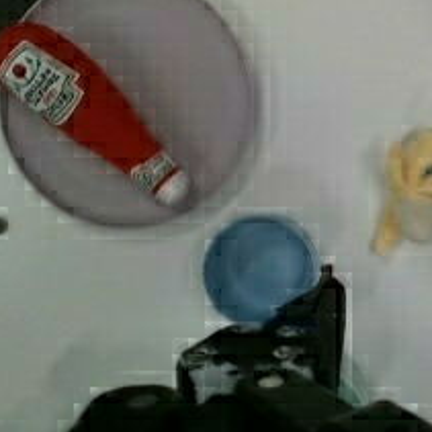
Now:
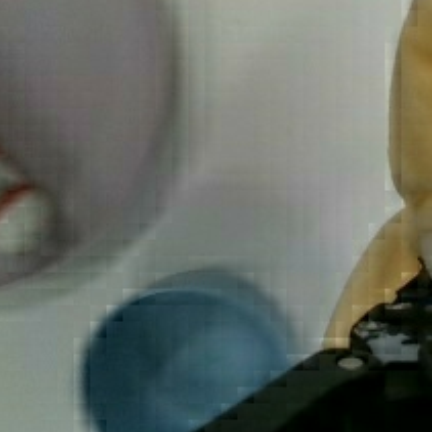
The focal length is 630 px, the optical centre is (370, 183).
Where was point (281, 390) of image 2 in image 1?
on the gripper
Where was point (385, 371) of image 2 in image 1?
on the gripper
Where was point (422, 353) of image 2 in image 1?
on the gripper
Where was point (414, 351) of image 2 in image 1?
on the gripper
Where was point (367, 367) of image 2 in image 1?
on the gripper
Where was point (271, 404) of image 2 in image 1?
on the gripper
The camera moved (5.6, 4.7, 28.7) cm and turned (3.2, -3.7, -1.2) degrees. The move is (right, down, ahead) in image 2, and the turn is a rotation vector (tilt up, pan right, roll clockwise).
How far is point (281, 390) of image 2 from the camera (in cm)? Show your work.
In image 1: it moves with the camera, so can't triangulate
Depth by eye ~ 9.9 cm
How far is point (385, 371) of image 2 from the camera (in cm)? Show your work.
In image 1: it moves with the camera, so can't triangulate
Depth by eye ~ 11.4 cm
